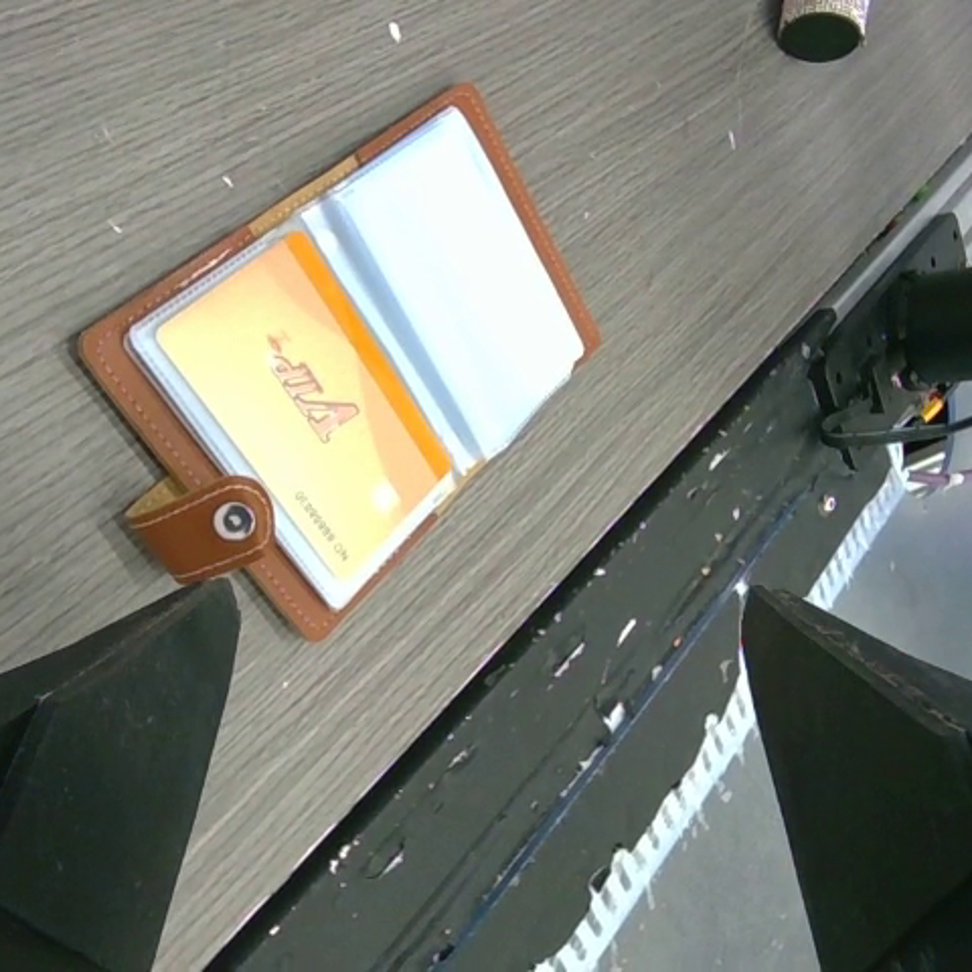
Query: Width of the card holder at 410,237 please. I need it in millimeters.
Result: About 100 millimeters across.
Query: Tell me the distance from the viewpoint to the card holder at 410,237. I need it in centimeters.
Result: That's 26.7 centimeters.
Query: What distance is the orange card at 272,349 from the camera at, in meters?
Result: Close to 0.236 meters.
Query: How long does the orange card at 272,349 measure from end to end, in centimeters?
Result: I'd put the orange card at 272,349 at 8.5 centimeters.
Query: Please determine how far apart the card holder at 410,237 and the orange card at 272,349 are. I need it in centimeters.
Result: Somewhere around 6.0 centimeters.
